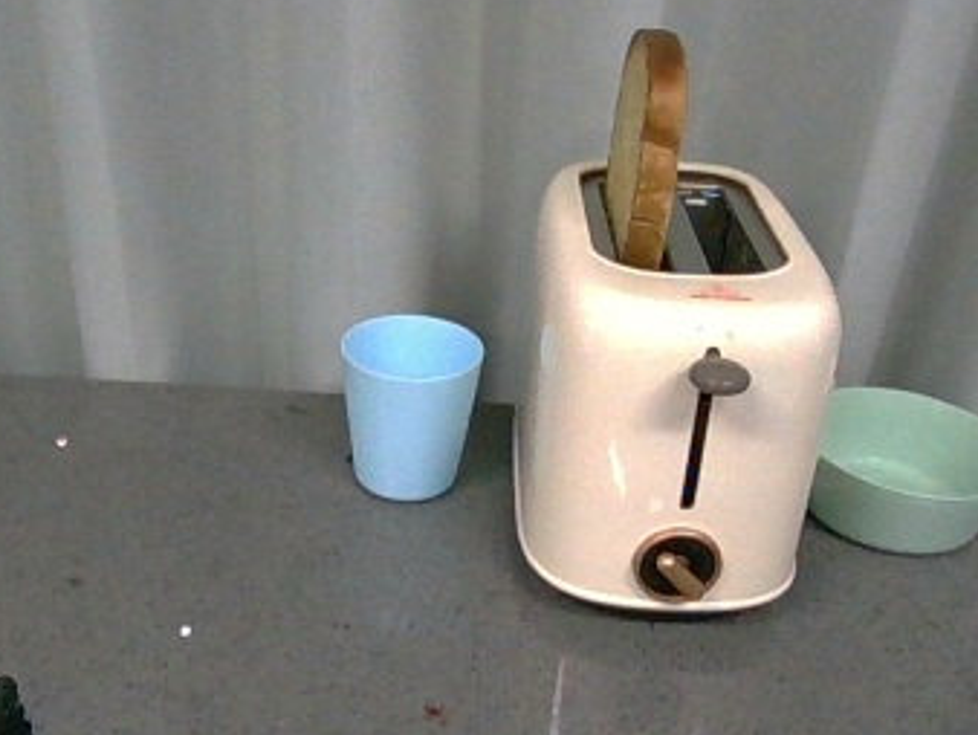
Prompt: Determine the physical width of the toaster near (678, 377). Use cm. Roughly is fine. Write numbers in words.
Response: thirteen centimetres

